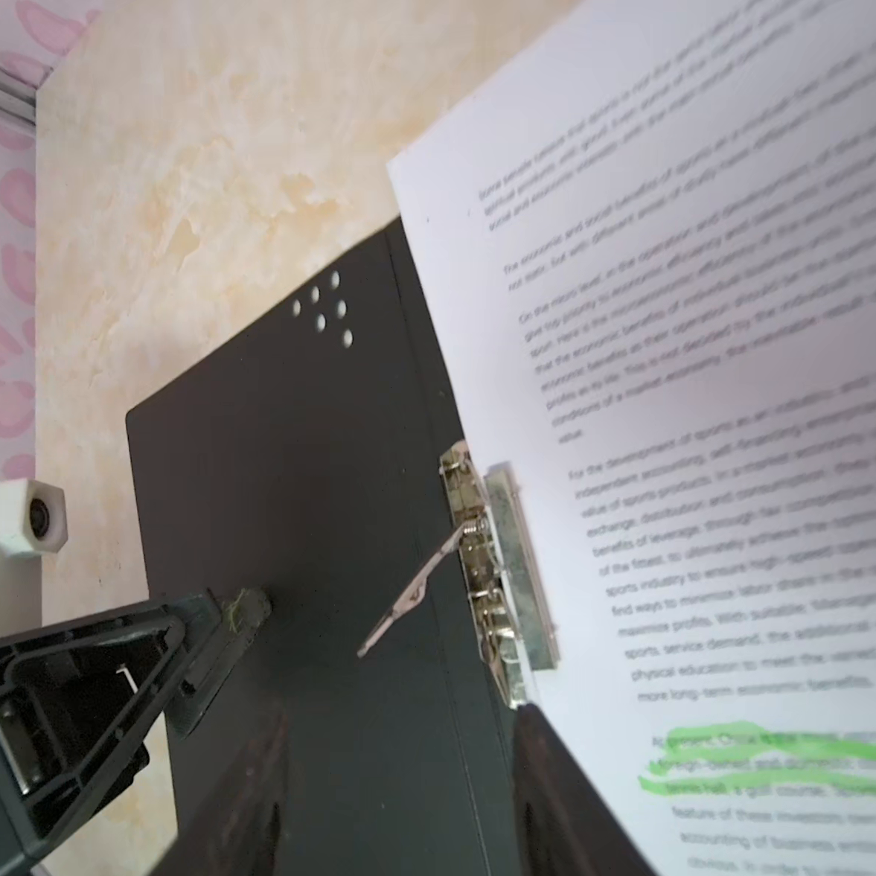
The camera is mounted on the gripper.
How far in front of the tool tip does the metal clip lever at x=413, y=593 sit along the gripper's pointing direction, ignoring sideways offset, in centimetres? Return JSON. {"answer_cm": 10.7}
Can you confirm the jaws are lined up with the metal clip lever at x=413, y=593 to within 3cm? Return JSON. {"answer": false}
